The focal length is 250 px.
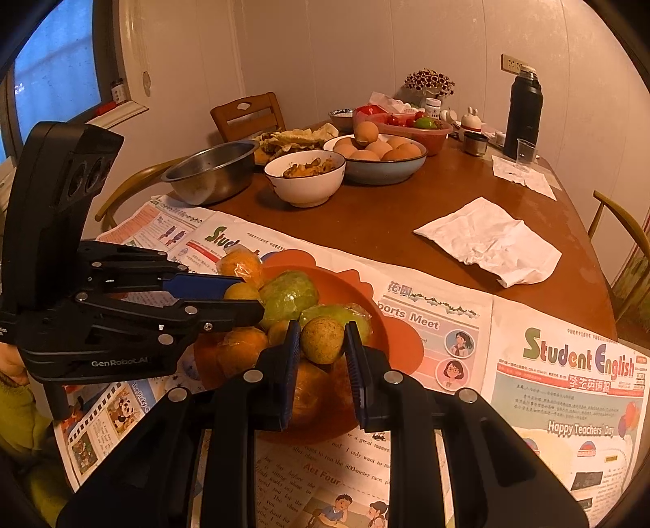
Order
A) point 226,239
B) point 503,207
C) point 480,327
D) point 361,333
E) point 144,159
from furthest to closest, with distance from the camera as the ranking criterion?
1. point 144,159
2. point 503,207
3. point 226,239
4. point 480,327
5. point 361,333

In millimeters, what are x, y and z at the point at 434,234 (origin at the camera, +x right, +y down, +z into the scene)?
(133, -40, 273)

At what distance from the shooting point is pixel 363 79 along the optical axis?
2.843 ft

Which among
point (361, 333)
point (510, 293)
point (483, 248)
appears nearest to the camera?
point (361, 333)

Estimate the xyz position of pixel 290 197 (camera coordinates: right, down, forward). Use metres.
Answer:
(-0.042, -0.092, 0.316)

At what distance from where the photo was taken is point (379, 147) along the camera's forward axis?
1.247ft

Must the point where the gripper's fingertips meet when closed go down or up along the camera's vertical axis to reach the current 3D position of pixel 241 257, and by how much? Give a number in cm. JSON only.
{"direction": "up", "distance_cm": 4.4}

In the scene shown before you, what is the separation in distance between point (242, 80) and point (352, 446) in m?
1.600

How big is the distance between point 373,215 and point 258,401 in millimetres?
284

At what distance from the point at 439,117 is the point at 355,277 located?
0.749 metres

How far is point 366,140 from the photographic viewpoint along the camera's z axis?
0.394 m

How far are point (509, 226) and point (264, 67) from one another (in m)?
1.371

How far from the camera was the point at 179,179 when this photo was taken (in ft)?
1.059

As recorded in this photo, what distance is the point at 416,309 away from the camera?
202 mm

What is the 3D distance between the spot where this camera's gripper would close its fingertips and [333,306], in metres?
0.039

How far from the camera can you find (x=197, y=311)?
116 mm

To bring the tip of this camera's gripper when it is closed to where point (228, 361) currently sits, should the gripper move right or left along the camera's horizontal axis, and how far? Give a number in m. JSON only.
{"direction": "left", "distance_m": 0.061}

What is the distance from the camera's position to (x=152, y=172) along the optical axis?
0.827m

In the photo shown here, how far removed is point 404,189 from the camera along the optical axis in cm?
36.8

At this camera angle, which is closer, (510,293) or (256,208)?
(510,293)

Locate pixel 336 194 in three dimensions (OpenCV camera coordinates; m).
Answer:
(0.021, -0.112, 0.369)

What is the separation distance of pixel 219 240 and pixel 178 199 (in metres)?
0.234

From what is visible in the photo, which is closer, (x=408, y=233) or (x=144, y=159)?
(x=408, y=233)

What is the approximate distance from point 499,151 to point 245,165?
71.0cm

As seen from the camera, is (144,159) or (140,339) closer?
(140,339)

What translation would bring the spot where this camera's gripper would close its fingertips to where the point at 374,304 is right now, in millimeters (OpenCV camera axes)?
(37, -9, 51)

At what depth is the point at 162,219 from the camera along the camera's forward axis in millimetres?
381
